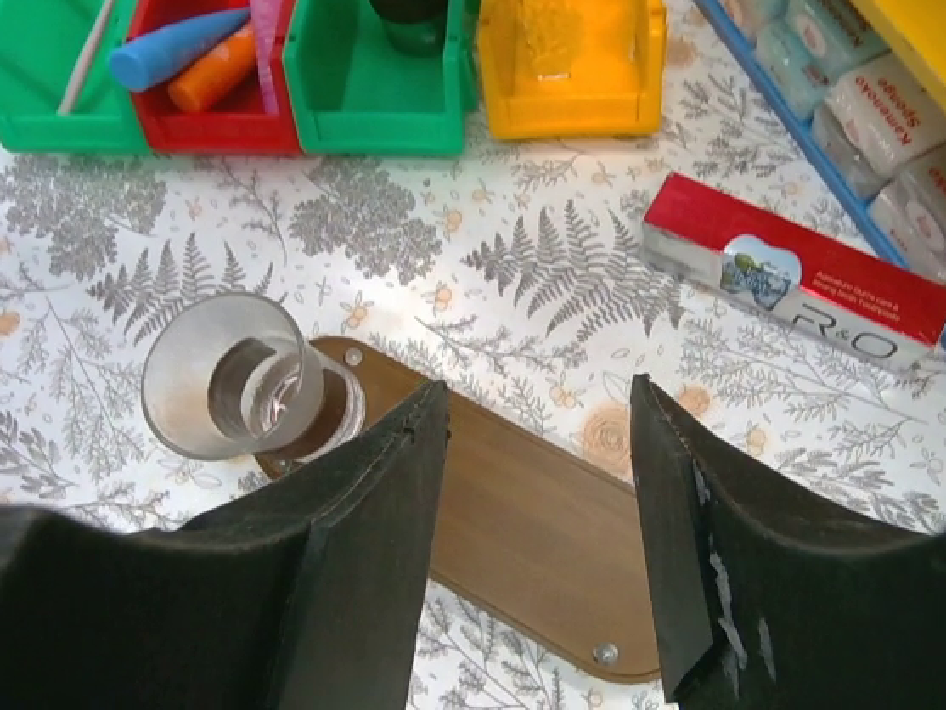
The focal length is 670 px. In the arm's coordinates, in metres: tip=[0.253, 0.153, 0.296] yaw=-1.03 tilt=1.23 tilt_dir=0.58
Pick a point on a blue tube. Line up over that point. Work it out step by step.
Blue tube: at (148, 60)
Where the gripper would land: (588, 495)
Error right in the picture ≈ -0.287 m
Error up in the picture ≈ 0.277 m
Picture right, in the arm's axes = (cos(yaw), sin(yaw)) = (cos(-1.03), sin(-1.03)) = (0.515, -0.857)
Picture up, in the arm's axes = (-sin(yaw), cos(yaw)) = (0.857, 0.515)
Move = error right × picture right + error up × picture up = -0.287 × (0.515, -0.857) + 0.277 × (0.857, 0.515) = (0.090, 0.389) m
Target = tip + move = (0.253, 0.153) + (0.090, 0.389) = (0.343, 0.542) m
Distance to move = √(0.090² + 0.389²) = 0.399 m
Lined up to begin with (within 0.02 m)? 0.399 ≥ 0.02, so no
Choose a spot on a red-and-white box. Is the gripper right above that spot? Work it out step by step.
Red-and-white box: at (775, 267)
Where the gripper would land: (588, 495)
Error right in the picture ≈ 0.115 m
Error up in the picture ≈ 0.130 m
Picture right, in the arm's axes = (cos(yaw), sin(yaw)) = (cos(-1.03), sin(-1.03)) = (0.515, -0.857)
Picture up, in the arm's axes = (-sin(yaw), cos(yaw)) = (0.857, 0.515)
Move = error right × picture right + error up × picture up = 0.115 × (0.515, -0.857) + 0.130 × (0.857, 0.515) = (0.171, -0.032) m
Target = tip + move = (0.253, 0.153) + (0.171, -0.032) = (0.424, 0.121) m
Distance to move = √(0.171² + (-0.032)²) = 0.174 m
Lined up (within 0.02 m)? 0.174 ≥ 0.02, so no
